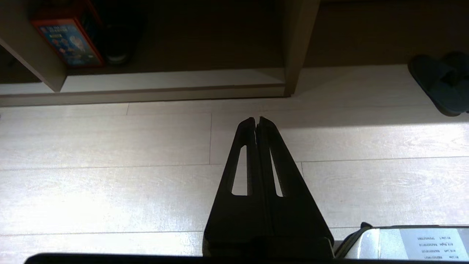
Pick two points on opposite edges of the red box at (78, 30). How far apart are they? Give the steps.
True span ~ 16.8 cm
Endpoints: (55, 50), (94, 18)
Span in the image = sqrt((94 - 55)**2 + (50 - 18)**2) = 50 px
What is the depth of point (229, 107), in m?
0.858
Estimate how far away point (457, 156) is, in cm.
73.7
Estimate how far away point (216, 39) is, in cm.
91.4
